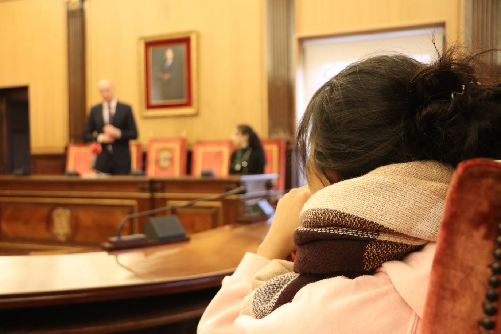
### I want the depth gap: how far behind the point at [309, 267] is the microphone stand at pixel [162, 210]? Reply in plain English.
0.75 m more distance.

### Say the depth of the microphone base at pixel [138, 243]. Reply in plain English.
About 2.05 m from the camera.

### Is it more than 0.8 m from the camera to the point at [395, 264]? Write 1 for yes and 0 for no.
1

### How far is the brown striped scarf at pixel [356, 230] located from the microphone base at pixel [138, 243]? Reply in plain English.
They're about 0.86 m apart.

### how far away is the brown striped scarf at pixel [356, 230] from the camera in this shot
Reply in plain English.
It's about 1.36 m away.

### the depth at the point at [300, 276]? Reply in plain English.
Its depth is about 1.41 m.

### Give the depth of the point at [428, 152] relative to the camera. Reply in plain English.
The depth is 1.42 m.

